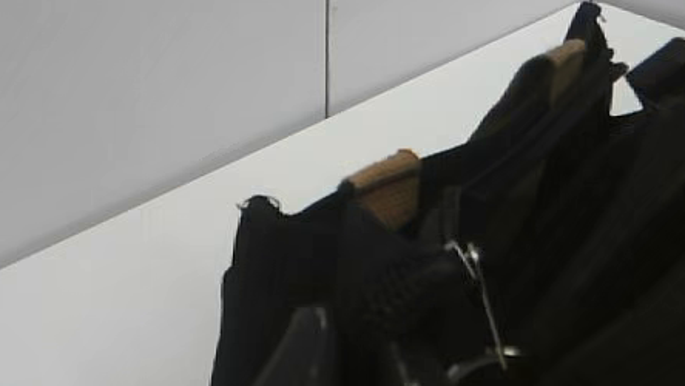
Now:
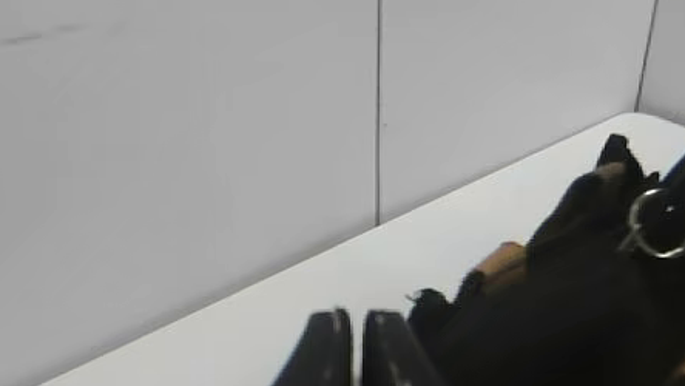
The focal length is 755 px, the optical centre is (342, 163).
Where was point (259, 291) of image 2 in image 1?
[204, 186]
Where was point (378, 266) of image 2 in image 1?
[330, 158]
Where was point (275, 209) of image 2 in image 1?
[218, 98]
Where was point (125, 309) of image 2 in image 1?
[56, 206]
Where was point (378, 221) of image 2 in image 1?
[328, 113]
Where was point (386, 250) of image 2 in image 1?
[338, 142]
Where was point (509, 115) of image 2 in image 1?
[465, 1]
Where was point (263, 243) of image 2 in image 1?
[205, 135]
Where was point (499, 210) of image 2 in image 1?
[454, 100]
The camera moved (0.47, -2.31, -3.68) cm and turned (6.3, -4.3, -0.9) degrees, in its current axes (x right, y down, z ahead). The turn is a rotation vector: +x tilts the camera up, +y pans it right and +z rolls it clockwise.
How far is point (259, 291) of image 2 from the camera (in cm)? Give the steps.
Match in image 1: (204, 186)
Lens distortion: small
Corrected for the turn = (204, 186) rotated by (-6.3, 4.3, 0.9) degrees = (260, 267)
Shift in y = 267 − 291 = -24 px
Pixels from centre = 267 − 163 = 104 px
Depth = (focal length × move down − pixels from centre × move ahead) / shift = (755 × (-2.31) − 104 × (-3.68)) / (-24) = (-1744.05 − (-382.72)) / (-24) = -1361.33 / (-24) = 56.7 cm
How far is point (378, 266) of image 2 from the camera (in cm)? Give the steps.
Match in image 1: (330, 158)
Lens distortion: small
Corrected for the turn = (330, 158) rotated by (-6.3, 4.3, 0.9) degrees = (386, 242)
Shift in y = 242 − 266 = -24 px
Pixels from centre = 242 − 163 = 79 px
Depth = (focal length × move down − pixels from centre × move ahead) / shift = (755 × (-2.31) − 79 × (-3.68)) / (-24) = (-1744.05 − (-290.72)) / (-24) = -1453.33 / (-24) = 60.6 cm
